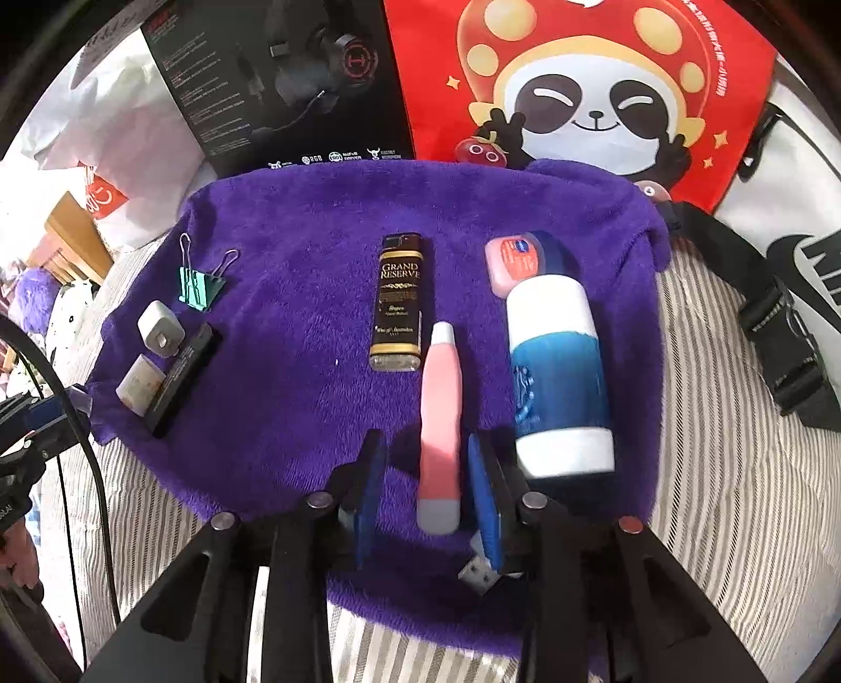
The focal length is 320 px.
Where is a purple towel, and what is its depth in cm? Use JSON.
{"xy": [295, 252], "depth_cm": 19.0}
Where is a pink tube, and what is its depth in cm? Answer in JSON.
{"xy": [440, 421], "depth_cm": 12.3}
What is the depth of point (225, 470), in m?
0.136
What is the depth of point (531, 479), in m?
0.093
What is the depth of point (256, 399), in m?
0.150
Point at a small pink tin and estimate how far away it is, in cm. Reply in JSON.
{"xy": [513, 260], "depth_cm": 14.1}
